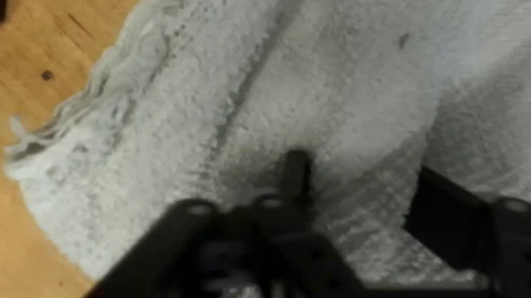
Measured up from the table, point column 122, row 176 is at 1.8 cm.
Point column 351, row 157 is 2.6 cm above the table.
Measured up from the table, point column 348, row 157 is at 2.6 cm.
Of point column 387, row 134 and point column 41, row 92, point column 387, row 134 is higher.
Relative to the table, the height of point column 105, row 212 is 1.6 cm.
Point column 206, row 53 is 1.6 cm above the table.
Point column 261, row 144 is 1.8 cm above the table.
